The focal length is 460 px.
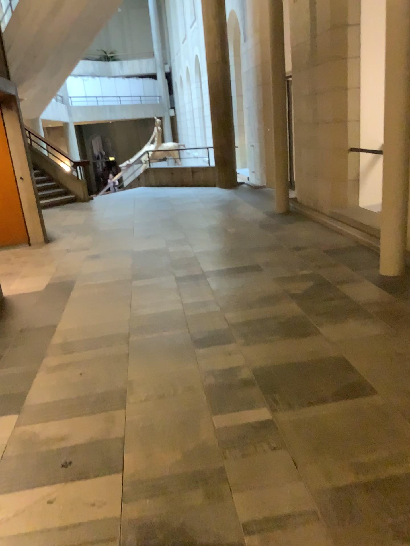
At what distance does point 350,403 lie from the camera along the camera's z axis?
238 cm

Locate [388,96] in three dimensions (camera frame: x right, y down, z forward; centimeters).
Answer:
(150, -139, 370)

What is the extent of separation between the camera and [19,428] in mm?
2434

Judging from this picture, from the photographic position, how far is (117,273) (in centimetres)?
494

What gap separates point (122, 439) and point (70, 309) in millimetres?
2021

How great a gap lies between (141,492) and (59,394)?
39.7 inches

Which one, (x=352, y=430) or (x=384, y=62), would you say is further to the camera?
(x=384, y=62)

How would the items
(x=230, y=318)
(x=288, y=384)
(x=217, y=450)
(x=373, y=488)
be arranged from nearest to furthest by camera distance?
(x=373, y=488)
(x=217, y=450)
(x=288, y=384)
(x=230, y=318)

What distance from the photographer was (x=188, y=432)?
228 cm

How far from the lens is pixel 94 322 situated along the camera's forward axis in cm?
374

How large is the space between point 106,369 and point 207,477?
1220mm

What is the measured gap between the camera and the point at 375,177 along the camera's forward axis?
4320mm

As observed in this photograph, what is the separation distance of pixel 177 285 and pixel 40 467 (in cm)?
238

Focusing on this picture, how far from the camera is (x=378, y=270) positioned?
4.14 meters

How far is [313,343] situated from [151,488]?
153 centimetres

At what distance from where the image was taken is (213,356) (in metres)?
3.00

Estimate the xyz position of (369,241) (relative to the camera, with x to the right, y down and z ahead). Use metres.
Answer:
(1.71, -0.27, 4.72)

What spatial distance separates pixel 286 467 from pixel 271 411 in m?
0.41

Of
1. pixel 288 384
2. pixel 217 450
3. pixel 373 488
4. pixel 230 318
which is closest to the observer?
pixel 373 488

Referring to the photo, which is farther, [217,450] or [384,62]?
[384,62]

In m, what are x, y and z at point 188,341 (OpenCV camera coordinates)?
(-0.11, 0.53, 3.24)

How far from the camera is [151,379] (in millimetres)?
2793
